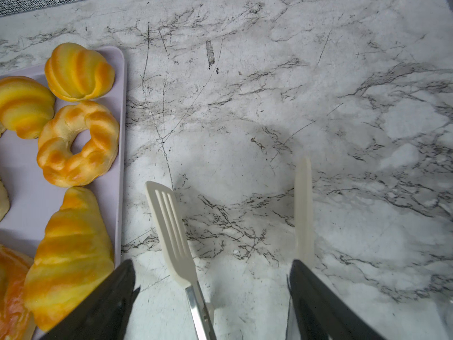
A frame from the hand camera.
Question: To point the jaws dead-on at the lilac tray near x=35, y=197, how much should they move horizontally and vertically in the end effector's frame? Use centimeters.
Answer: The alignment correction needed for the lilac tray near x=35, y=197 in gripper coordinates is 23.0 cm to the left and 5.5 cm down.

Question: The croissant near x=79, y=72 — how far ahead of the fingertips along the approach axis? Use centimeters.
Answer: Something like 19.8 cm.

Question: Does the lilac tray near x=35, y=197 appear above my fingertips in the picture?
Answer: Yes.

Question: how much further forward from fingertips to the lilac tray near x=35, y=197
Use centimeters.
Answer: 13.5 cm ahead.

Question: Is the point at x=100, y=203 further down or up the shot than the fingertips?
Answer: In the shot, the point at x=100, y=203 appears further up.

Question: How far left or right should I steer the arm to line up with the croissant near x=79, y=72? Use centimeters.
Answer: Roughly 17.3 cm to the left for the croissant near x=79, y=72.

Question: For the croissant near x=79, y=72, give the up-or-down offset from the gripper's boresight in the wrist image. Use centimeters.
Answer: Just 7.8 cm up.

